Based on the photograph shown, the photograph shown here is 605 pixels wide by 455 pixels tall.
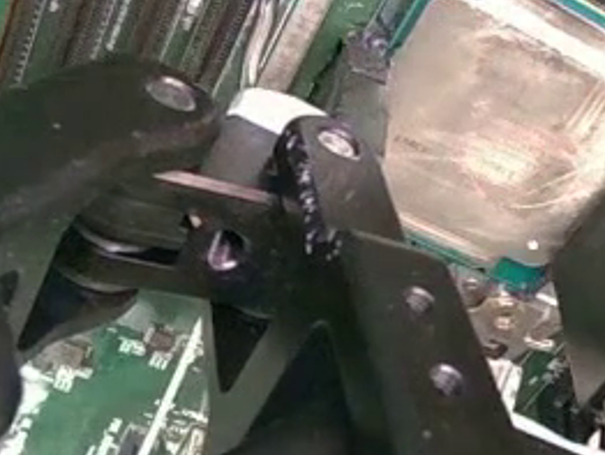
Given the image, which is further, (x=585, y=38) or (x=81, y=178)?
(x=585, y=38)

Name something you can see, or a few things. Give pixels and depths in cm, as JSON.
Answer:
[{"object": "cpu", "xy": [516, 109], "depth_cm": 13.8}]

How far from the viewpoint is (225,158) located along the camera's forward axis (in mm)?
113

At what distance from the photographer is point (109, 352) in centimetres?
20.0

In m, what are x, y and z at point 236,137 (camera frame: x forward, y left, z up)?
(0.118, 0.008, 0.011)

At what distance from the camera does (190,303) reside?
189 millimetres

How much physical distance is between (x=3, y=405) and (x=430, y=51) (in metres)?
0.088

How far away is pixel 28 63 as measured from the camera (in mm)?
156

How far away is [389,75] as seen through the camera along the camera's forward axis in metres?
0.135

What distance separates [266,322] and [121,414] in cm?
11.2

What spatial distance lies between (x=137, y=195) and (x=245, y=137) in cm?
2.2

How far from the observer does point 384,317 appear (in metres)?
0.083

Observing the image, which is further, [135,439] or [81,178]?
[135,439]

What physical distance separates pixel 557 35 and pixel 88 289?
0.077 metres

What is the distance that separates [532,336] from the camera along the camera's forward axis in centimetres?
17.6

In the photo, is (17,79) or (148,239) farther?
(17,79)

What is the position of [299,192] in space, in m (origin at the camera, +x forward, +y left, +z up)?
(0.105, 0.000, 0.004)

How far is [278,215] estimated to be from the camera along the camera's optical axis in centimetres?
10.9
